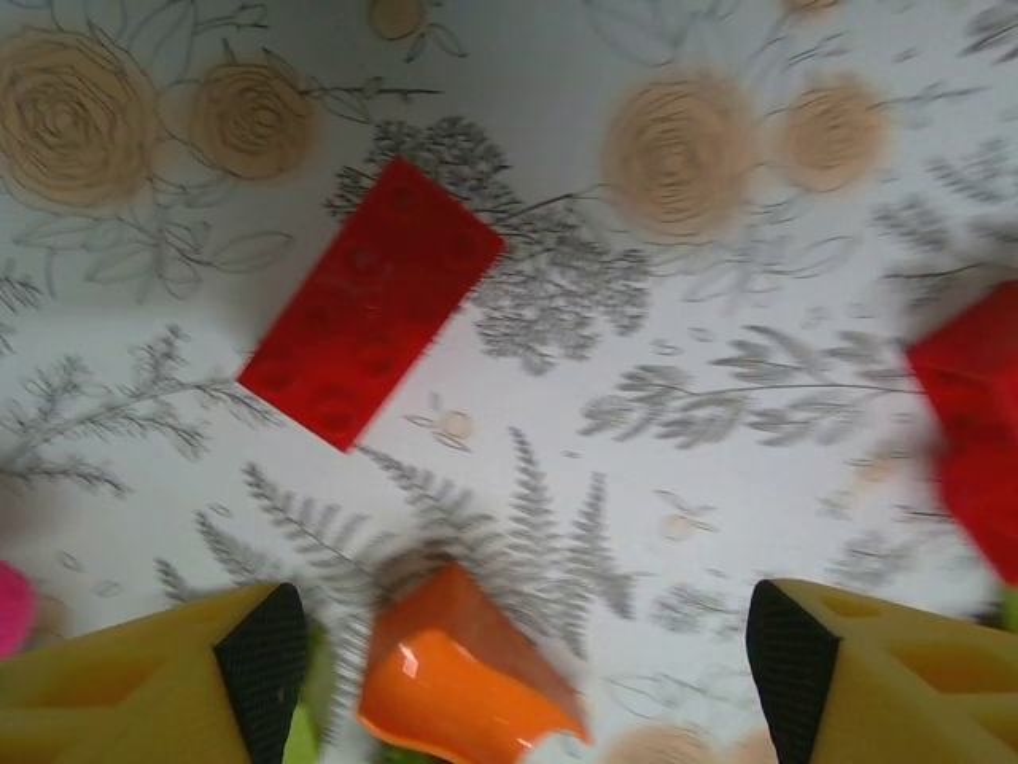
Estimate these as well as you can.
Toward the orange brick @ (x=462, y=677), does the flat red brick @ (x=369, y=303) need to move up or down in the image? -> down
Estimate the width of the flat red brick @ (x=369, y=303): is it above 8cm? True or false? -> False.
